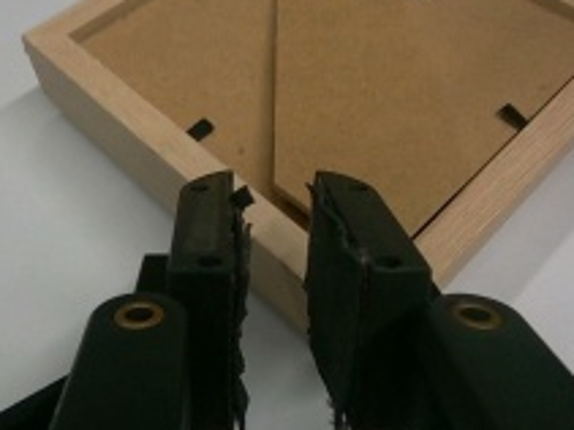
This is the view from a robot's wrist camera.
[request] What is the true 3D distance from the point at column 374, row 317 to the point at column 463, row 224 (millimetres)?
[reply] I'd say 61 mm.
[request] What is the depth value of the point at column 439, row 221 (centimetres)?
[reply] I'd say 13.1 cm.
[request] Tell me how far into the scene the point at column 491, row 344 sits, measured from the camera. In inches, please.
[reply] Around 2.7 in.
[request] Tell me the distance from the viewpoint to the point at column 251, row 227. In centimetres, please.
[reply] Close to 11.2 cm.
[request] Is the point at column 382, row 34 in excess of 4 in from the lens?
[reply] Yes.
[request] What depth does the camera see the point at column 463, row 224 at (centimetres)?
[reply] 13.1 cm or so.
